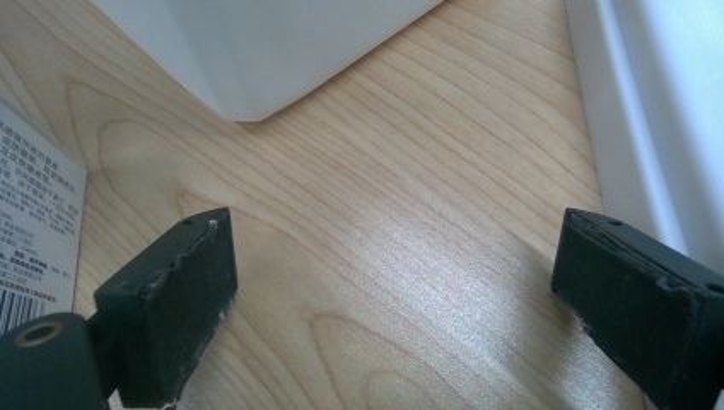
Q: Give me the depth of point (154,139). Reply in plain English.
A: The estimated depth of point (154,139) from the camera is 12.4 centimetres.
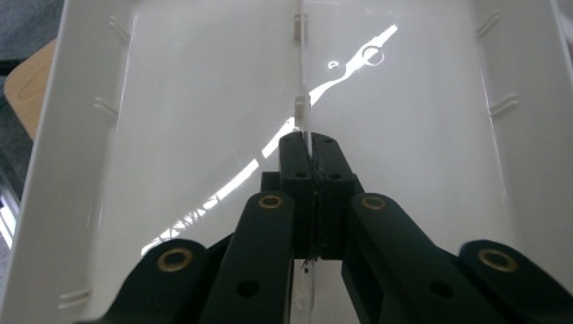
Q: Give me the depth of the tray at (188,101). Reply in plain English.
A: The estimated depth of the tray at (188,101) from the camera is 19.8 centimetres.
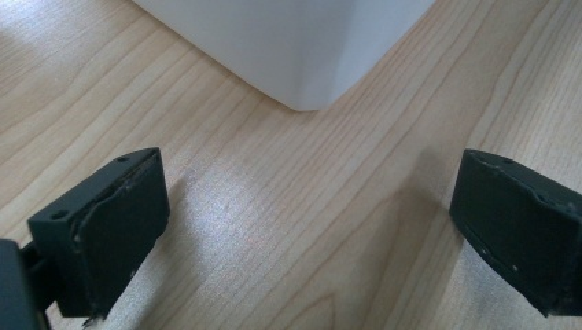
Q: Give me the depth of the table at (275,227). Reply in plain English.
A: The estimated depth of the table at (275,227) from the camera is 9.6 centimetres.
